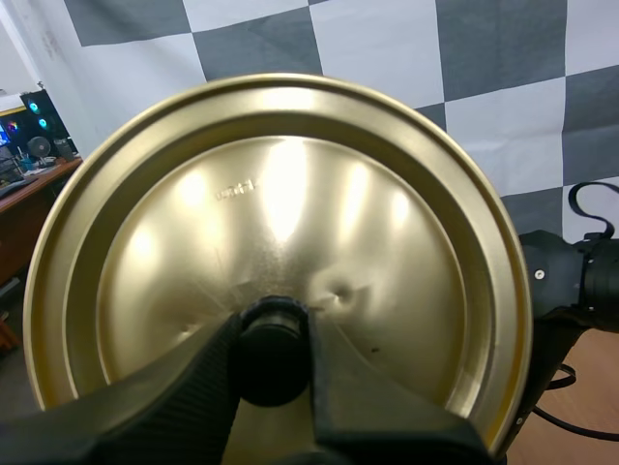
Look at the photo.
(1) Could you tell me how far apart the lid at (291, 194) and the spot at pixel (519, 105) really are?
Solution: around 49.9 cm
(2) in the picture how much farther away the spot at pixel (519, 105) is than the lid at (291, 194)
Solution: around 37.2 cm
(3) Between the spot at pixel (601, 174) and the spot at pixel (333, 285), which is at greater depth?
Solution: the spot at pixel (601, 174)
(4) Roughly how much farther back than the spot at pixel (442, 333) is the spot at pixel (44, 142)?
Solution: around 300.2 cm
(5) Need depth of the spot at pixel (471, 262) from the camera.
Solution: around 14.7 cm
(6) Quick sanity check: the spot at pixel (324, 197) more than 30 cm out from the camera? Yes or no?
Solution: no
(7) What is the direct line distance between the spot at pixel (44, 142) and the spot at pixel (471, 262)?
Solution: around 389.3 cm
